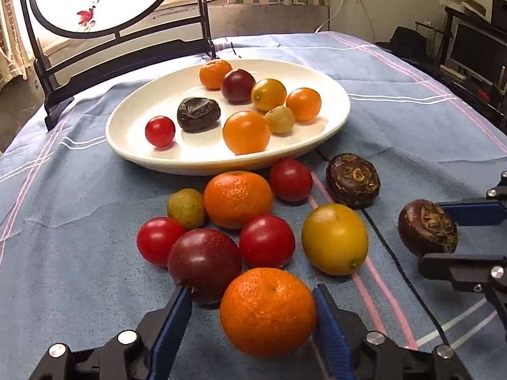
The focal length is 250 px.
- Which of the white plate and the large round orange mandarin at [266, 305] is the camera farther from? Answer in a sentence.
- The white plate is the farther one.
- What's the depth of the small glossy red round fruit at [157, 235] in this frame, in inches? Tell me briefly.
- Approximately 5.2 inches.
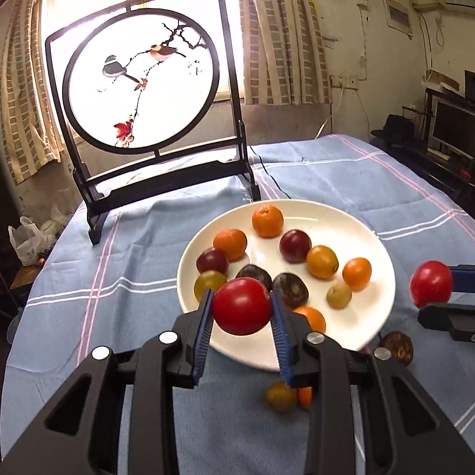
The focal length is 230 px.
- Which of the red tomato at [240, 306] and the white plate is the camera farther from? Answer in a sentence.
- The white plate is the farther one.
